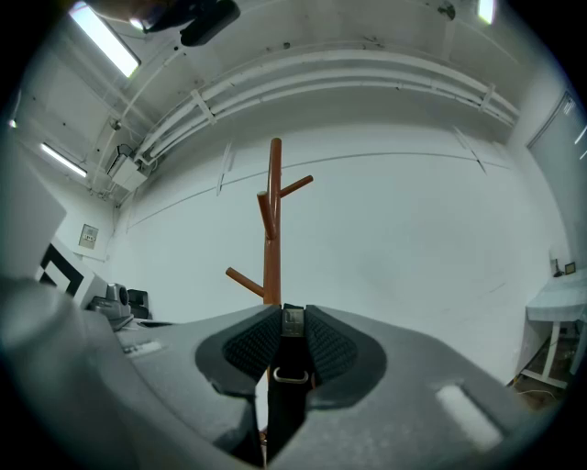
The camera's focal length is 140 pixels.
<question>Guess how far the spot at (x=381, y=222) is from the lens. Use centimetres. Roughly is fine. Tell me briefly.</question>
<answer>Seen from the camera, the spot at (x=381, y=222) lies at a depth of 66 cm.</answer>
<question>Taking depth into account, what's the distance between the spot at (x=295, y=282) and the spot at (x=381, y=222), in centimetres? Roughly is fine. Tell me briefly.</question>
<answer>As the crow flies, the spot at (x=295, y=282) to the spot at (x=381, y=222) is 54 cm.</answer>
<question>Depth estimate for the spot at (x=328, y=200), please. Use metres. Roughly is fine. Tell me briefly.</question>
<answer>The estimated depth of the spot at (x=328, y=200) from the camera is 0.77 m.</answer>
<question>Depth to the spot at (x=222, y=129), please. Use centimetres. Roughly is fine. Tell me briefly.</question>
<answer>In this image, the depth of the spot at (x=222, y=129) is roughly 146 cm.</answer>
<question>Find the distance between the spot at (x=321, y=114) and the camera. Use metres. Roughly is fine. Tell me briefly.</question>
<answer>Relative to the camera, the spot at (x=321, y=114) sits at a depth of 1.10 m.</answer>
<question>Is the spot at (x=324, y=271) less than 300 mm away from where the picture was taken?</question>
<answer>Nope</answer>
